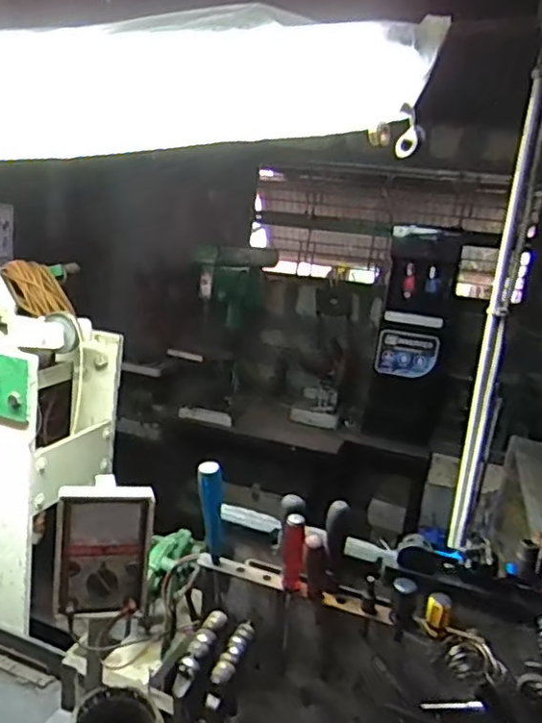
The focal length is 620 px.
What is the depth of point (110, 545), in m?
0.815
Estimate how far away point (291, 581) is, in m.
0.741
